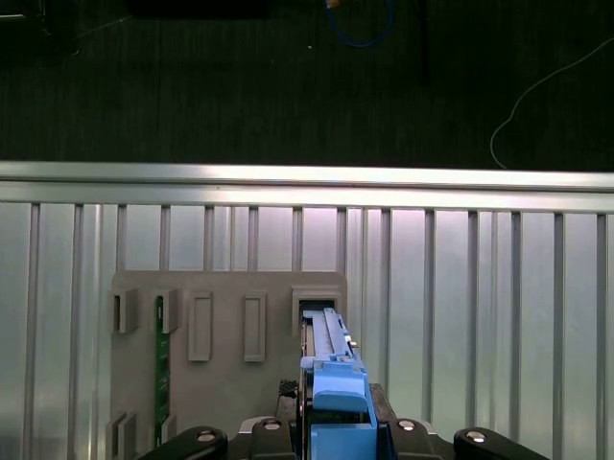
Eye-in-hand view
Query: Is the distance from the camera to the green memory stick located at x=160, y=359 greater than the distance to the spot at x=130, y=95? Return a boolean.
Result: False
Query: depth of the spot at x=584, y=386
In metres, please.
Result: 0.34
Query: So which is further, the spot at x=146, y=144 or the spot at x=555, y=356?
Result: spot at x=146, y=144
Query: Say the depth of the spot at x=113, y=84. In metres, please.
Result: 1.14
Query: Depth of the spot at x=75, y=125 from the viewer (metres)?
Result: 1.14
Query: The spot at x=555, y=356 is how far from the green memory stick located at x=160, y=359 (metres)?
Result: 0.35
